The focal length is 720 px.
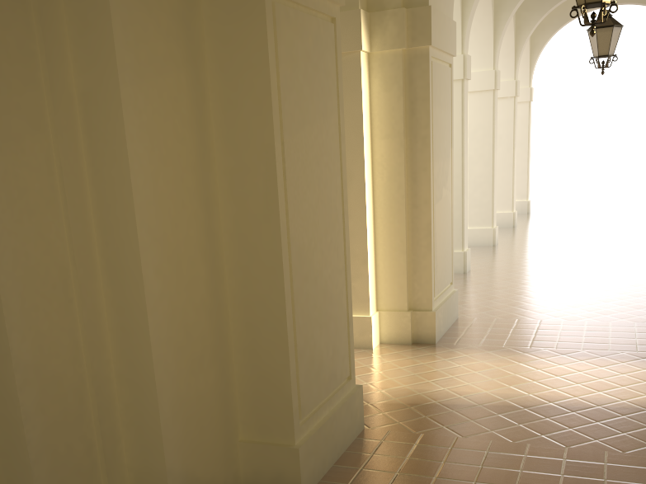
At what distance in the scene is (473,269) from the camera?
14738 mm

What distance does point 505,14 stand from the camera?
17263mm

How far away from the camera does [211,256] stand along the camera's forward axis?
4.96m

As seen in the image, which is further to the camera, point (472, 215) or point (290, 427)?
point (472, 215)

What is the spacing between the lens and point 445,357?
8657 millimetres

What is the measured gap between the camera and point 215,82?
4.97 m

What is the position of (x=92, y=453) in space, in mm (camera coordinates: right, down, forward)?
(-1403, 1275, 4210)

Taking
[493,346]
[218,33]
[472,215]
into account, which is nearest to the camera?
[218,33]

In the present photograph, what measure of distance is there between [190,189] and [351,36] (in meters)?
4.66

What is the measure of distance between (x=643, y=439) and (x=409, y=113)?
15.5 feet

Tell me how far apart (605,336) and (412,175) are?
317 centimetres

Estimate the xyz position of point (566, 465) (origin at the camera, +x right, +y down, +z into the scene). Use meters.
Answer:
(1.90, 1.73, 5.53)

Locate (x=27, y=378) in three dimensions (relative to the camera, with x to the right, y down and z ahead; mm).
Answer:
(-1586, 721, 3748)

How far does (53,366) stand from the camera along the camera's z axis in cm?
394

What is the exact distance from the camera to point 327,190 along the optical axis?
5.77 metres

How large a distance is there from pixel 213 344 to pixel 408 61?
17.2ft

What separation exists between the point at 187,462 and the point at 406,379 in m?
3.76

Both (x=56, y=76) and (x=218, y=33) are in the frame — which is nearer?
(x=56, y=76)

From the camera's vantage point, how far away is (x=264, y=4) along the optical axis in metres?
4.78

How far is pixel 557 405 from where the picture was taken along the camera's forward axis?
6861 mm

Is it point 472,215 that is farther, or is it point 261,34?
point 472,215

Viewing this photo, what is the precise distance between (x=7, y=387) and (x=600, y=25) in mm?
10225

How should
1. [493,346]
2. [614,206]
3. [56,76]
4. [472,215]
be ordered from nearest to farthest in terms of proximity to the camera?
1. [56,76]
2. [493,346]
3. [472,215]
4. [614,206]
